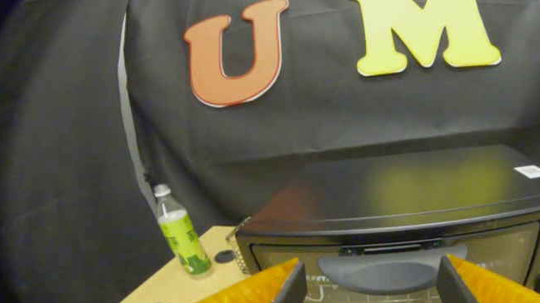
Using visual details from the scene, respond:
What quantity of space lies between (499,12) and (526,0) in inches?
4.74

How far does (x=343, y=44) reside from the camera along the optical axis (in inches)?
22.65

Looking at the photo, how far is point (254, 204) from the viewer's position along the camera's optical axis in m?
0.682

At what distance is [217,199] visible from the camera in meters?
0.731

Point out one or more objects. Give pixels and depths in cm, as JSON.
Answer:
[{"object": "toaster oven", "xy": [416, 220], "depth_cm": 17.2}]

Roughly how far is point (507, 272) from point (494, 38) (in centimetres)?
60.9

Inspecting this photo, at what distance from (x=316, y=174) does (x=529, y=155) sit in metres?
0.510

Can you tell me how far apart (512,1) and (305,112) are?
0.653 meters

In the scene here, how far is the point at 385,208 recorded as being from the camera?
0.673 ft

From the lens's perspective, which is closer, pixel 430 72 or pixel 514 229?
pixel 514 229

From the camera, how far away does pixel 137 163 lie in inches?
32.24

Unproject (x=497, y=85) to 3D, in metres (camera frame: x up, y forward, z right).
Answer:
(0.184, 0.428, 0.479)

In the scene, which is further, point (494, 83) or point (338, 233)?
point (494, 83)

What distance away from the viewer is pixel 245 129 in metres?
0.666

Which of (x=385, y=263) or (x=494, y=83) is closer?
(x=385, y=263)

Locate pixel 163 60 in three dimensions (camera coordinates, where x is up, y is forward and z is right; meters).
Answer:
(0.308, 0.752, -0.352)

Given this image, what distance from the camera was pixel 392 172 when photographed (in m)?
0.294

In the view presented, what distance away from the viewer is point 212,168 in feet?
2.341
